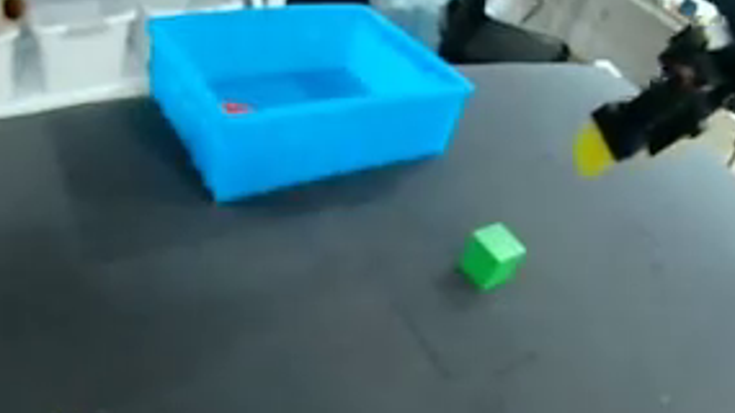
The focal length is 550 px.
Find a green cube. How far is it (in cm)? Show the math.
Position in the image: (491, 256)
Edge pixels: (464, 282), (514, 232)
Span in the image = √((514 − 464)² + (282 − 232)²) = 71 px
Physical span ≈ 4.9 cm
Depth = focal length × physical span ÷ span in the image = 550 × 4.9 ÷ 71 = 38.0 cm
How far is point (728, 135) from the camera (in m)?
1.321
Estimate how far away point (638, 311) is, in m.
0.378
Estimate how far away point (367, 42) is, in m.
0.519
